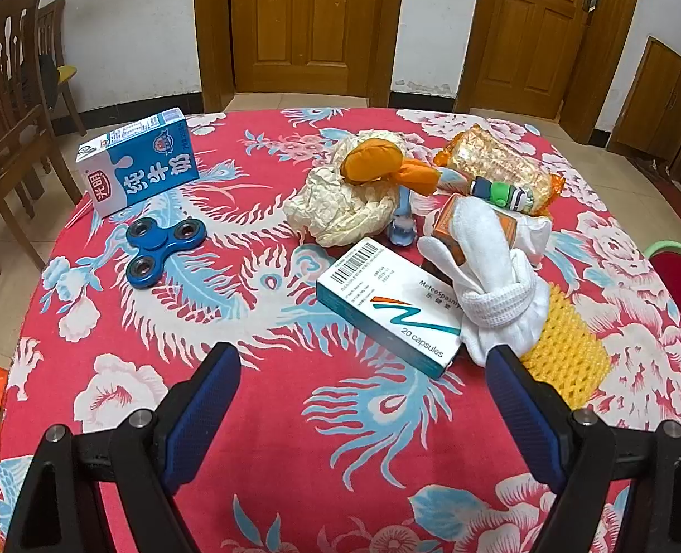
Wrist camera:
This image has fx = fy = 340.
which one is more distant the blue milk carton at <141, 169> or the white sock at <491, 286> The blue milk carton.
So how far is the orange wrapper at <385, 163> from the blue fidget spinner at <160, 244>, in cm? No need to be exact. Roughly 17 centimetres.
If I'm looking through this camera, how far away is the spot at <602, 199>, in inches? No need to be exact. Roughly 50 inches.
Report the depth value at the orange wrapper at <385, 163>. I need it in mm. Roughly 199 millimetres.
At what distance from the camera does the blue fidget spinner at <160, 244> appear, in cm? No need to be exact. Roughly 23 centimetres.
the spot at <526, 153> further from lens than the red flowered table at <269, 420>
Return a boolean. True
